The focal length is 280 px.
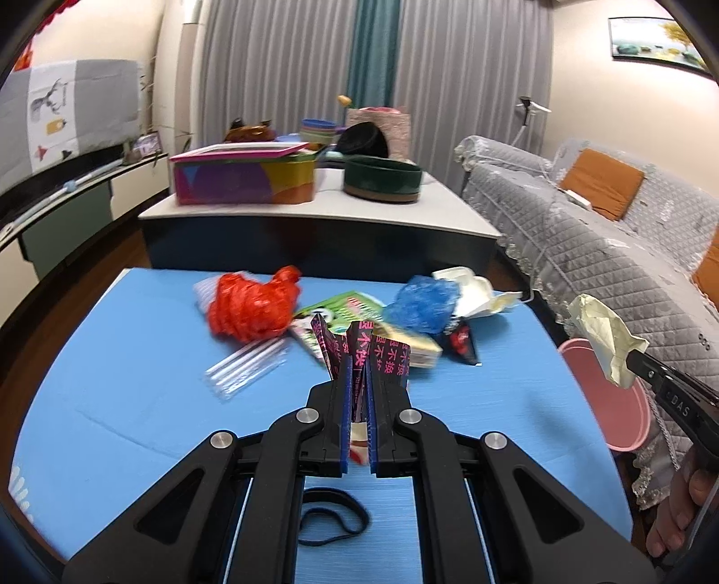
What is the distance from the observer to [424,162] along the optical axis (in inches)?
79.07

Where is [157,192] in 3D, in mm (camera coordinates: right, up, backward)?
(-1253, 625, -1291)

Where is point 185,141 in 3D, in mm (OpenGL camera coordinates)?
(-1169, 1016, -1375)

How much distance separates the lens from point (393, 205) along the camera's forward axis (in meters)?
0.43

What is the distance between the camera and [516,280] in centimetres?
114.2

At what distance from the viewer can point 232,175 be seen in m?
0.35

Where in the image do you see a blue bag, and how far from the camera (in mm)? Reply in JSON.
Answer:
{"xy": [427, 299], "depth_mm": 274}

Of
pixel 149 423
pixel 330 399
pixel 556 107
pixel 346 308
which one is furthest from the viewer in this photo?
pixel 556 107

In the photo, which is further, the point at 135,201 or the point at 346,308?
the point at 135,201

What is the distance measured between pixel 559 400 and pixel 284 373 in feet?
1.06

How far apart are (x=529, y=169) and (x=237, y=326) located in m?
1.97

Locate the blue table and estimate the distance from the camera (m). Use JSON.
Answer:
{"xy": [135, 382], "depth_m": 0.213}

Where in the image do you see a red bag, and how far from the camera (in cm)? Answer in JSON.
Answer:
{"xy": [252, 306], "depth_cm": 25.5}

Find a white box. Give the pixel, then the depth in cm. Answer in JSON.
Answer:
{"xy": [477, 292], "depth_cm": 39.6}

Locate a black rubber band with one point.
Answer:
(333,517)

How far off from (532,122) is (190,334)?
253.6 centimetres

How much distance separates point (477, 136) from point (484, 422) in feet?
5.84

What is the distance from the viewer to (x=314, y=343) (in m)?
0.29

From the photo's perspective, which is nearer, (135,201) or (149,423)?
(149,423)

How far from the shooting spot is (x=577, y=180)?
112.0cm

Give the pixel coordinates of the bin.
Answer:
(625, 404)

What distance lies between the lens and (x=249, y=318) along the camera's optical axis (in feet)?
0.84

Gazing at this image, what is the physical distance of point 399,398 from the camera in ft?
0.28
